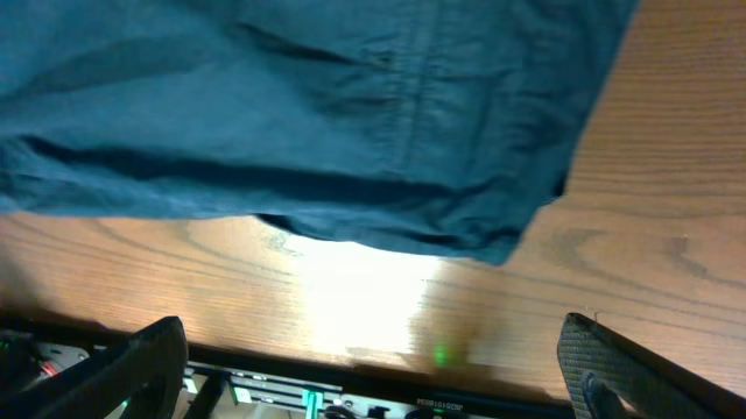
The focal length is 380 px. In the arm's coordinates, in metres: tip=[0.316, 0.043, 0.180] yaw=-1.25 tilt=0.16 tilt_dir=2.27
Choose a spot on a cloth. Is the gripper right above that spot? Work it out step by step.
Cloth: at (368, 121)
Going straight down, the gripper lands at: (412, 131)
Gap right in the picture ≈ -0.031 m
Gap up in the picture ≈ 0.006 m
Picture right, in the arm's axes = (cos(yaw), sin(yaw)) = (cos(-1.25), sin(-1.25)) = (0.315, -0.949)
Picture up, in the arm's axes = (-sin(yaw), cos(yaw)) = (0.949, 0.315)
Move = gap right · picture right + gap up · picture up = -0.031 · (0.315, -0.949) + 0.006 · (0.949, 0.315) = (-0.004, 0.031) m
Goal = tip + move = (0.316, 0.043) + (-0.004, 0.031) = (0.312, 0.074) m
Distance to move = √((-0.004)² + 0.031²) = 0.031 m
Lined up (within 0.02 m)? 0.031 ≥ 0.02, so no
